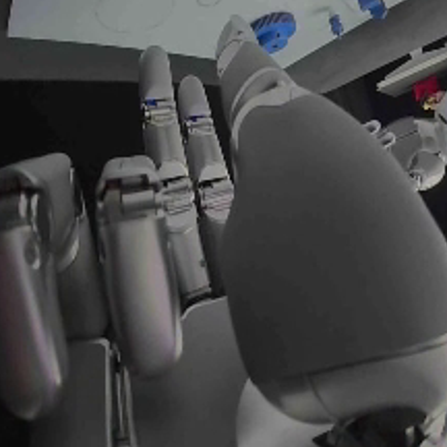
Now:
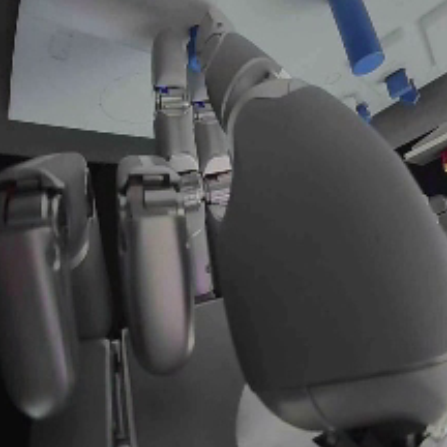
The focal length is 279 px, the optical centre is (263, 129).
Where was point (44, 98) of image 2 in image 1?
[44, 11]
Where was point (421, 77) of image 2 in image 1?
out of view
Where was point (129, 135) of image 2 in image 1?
[121, 47]
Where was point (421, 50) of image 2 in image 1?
out of view
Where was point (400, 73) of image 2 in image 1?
out of view
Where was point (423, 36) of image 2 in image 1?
out of view
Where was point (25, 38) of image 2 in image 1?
out of view
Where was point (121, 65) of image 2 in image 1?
out of view
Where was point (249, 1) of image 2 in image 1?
out of view
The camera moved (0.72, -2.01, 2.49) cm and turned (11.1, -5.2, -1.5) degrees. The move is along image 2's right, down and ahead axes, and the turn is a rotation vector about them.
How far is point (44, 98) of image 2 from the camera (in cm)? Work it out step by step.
Same point in image 1: (44, 11)
Lens distortion: too large to triangulate
Depth ≈ 14.2 cm
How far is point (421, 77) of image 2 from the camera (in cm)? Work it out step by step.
Same point in image 1: out of view, so can't triangulate
Depth ≈ 29.1 cm
